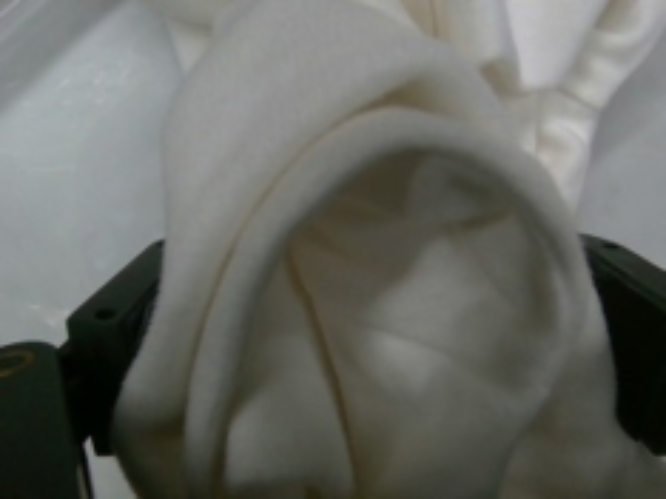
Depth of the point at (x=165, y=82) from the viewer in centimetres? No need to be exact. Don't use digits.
twelve centimetres
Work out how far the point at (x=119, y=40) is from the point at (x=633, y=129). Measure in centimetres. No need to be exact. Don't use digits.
thirteen centimetres
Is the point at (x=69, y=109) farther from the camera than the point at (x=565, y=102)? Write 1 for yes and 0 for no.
1
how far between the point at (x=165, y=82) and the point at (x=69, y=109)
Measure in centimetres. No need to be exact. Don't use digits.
three centimetres
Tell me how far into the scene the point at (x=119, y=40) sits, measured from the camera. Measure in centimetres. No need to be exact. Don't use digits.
twelve centimetres
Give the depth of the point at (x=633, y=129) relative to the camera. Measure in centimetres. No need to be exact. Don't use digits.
ten centimetres
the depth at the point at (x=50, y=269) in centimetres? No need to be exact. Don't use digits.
thirteen centimetres
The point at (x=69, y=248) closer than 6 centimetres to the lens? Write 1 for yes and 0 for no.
0
